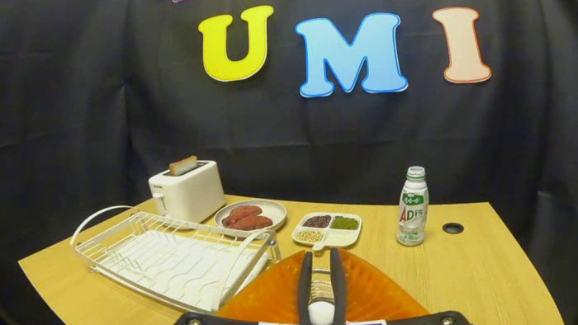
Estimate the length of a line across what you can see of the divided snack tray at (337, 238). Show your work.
Actual size: about 15.7 cm
Edges: (294, 229), (360, 229)
Apparent size = 360 - 294 = 66 px
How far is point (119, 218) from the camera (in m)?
0.661
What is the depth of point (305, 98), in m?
0.829
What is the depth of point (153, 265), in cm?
43.1
